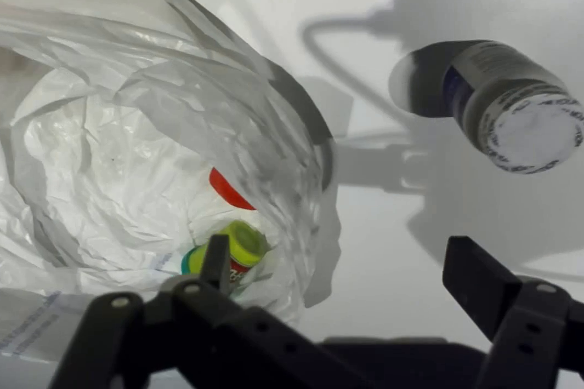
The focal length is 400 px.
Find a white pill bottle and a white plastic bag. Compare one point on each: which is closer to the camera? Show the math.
White pill bottle: at (520, 116), depth ≈ 17.0 cm
White plastic bag: at (64, 241), depth ≈ 37.4 cm
Depths: 17.0 < 37.4
Answer: white pill bottle
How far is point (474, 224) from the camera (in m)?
0.306
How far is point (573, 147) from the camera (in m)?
0.172
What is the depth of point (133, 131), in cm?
30.4
